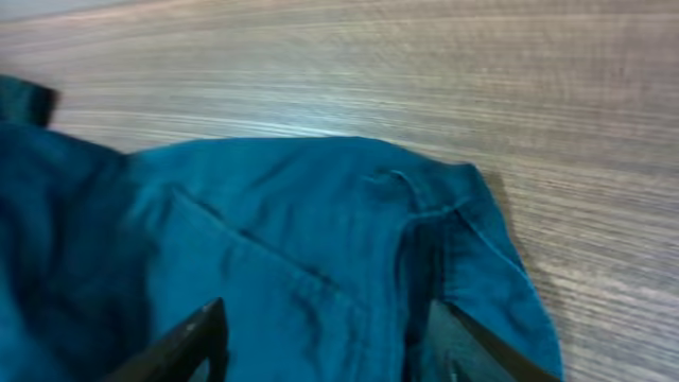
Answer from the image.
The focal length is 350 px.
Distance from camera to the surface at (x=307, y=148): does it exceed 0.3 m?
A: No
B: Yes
A
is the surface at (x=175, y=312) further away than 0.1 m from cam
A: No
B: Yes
B
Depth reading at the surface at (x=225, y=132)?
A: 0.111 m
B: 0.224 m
B
